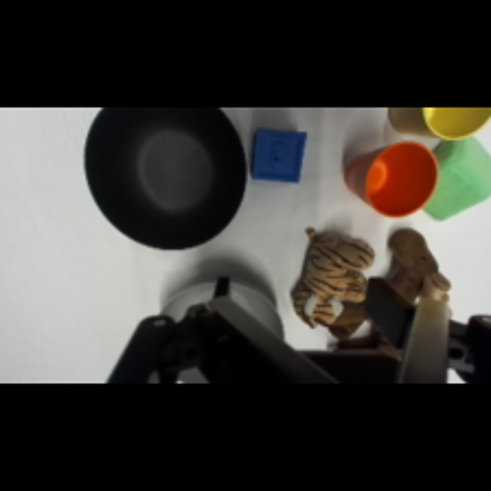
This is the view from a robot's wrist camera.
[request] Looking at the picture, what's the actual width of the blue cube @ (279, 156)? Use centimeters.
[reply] 5.5 cm.
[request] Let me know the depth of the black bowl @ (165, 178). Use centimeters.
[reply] 35.3 cm.
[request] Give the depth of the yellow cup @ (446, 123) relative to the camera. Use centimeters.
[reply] 31.7 cm.
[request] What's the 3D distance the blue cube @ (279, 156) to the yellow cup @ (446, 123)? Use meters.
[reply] 0.206 m.
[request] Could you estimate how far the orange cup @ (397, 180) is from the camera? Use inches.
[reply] 13.3 in.
